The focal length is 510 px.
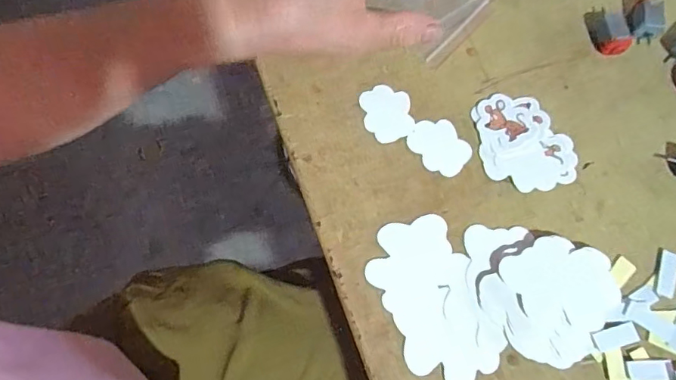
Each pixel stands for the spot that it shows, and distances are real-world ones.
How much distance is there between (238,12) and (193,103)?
0.974 metres

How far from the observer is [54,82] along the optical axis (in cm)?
31.2

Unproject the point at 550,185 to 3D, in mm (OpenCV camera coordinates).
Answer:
(138, -3, 330)

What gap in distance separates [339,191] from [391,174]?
1.44 inches

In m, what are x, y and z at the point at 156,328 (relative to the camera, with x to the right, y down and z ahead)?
(-0.145, 0.111, 0.405)

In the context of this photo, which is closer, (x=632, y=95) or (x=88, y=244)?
(x=632, y=95)

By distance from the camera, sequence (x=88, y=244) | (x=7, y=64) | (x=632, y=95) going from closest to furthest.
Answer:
(x=7, y=64) < (x=632, y=95) < (x=88, y=244)

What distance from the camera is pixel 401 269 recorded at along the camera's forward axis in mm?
311

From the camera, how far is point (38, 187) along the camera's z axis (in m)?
1.099

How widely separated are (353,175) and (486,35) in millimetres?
147

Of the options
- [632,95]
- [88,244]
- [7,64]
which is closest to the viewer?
[7,64]

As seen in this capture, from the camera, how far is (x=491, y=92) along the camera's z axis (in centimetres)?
35.2

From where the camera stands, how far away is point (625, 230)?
322 mm

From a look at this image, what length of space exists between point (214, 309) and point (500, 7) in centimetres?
32.6

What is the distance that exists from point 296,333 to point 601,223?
0.779ft

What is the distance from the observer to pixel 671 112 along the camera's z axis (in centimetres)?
35.0

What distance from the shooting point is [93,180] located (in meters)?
1.130

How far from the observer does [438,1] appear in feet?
1.248

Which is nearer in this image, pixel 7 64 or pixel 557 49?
pixel 7 64

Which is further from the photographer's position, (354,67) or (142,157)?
(142,157)

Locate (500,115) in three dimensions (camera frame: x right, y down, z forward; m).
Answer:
(0.111, -0.051, 0.345)

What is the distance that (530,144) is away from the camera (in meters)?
0.336

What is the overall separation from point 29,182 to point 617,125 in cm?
114.6
